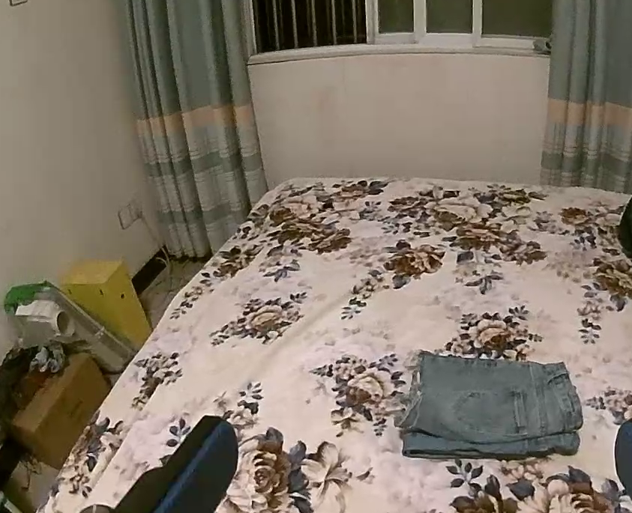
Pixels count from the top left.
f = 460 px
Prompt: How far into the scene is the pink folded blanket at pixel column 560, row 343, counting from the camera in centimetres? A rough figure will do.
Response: This image doesn't seem to have a pink folded blanket in it.

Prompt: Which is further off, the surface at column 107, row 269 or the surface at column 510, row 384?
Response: The surface at column 107, row 269.

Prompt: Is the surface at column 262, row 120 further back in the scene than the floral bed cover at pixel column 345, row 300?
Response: Yes.

